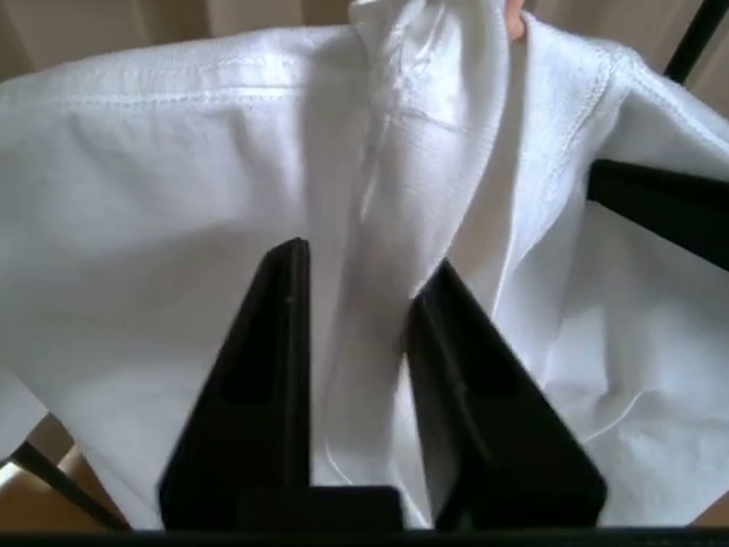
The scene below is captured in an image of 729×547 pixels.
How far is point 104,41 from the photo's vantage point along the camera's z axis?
20.26 inches

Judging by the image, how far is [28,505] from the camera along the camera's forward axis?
1123mm

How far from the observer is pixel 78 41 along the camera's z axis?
0.504 m

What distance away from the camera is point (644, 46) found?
2.590 ft
